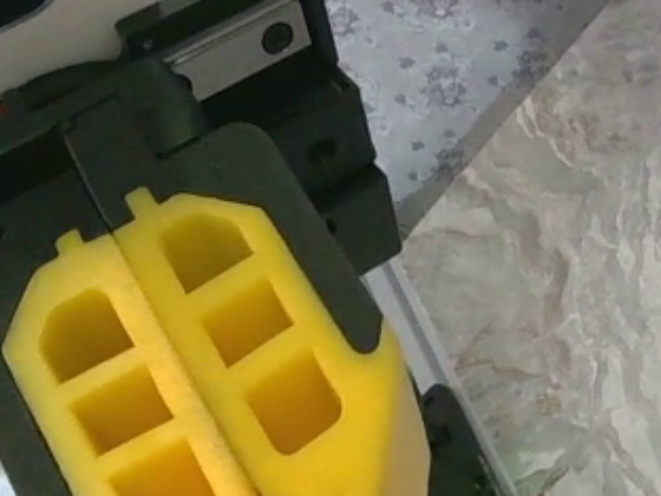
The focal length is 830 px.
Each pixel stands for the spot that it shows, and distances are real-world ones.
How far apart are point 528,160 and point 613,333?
0.18m

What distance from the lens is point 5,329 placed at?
0.11 metres

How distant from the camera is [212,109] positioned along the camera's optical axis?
0.15 metres

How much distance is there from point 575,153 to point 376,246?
48.6cm

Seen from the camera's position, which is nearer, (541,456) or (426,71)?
(541,456)

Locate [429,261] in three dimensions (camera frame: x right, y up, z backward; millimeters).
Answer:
(86, -12, -717)

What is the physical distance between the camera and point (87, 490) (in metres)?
0.10

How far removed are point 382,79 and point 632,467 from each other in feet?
1.26

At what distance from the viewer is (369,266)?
0.18m

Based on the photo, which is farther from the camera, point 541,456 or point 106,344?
point 541,456

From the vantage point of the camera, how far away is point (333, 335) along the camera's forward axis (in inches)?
4.24

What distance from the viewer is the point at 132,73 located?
0.430ft

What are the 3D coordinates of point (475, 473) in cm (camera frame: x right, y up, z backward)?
(10.1, -15.6, -56.7)

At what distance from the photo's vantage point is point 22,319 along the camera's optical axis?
0.11m

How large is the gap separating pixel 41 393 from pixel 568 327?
0.51 m

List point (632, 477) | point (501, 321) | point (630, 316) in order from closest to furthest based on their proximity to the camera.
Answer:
point (632, 477) → point (630, 316) → point (501, 321)

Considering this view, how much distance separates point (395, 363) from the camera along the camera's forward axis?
0.11 meters

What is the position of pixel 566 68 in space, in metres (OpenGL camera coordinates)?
(0.192, 0.145, -0.667)

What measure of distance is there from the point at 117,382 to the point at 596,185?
544 mm

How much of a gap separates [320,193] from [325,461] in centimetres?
7.7

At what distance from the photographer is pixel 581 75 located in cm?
65.0

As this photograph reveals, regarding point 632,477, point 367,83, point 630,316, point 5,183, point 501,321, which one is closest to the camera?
point 5,183

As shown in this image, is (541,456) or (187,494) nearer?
(187,494)
